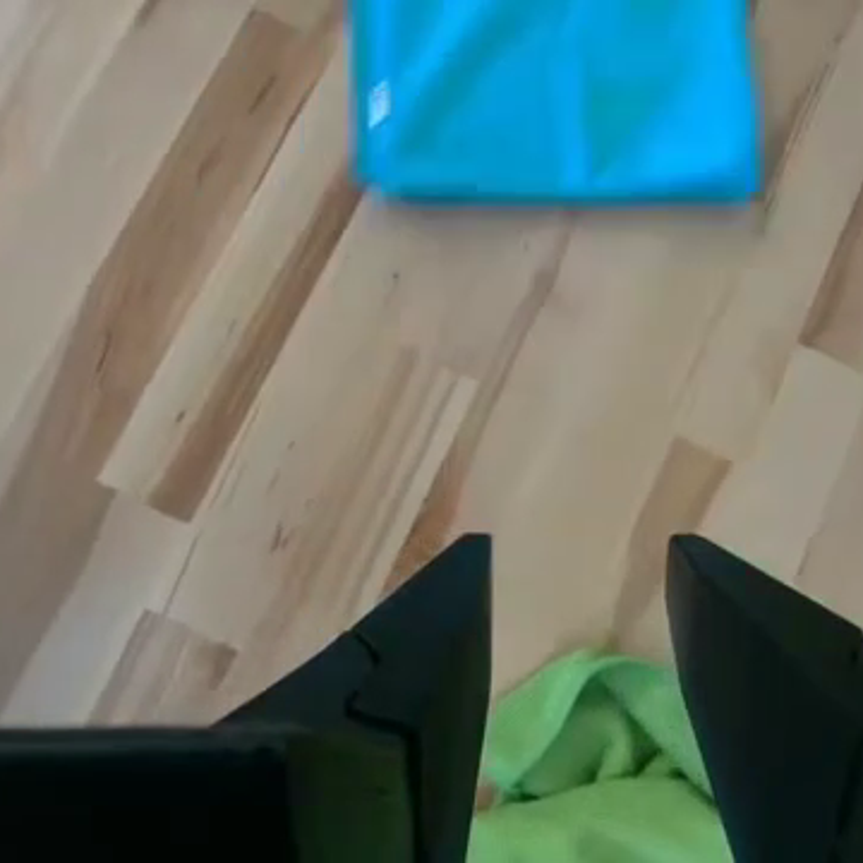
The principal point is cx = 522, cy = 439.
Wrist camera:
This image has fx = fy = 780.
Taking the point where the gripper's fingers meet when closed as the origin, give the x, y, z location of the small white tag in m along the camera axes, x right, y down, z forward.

(-0.076, -0.176, 0.255)

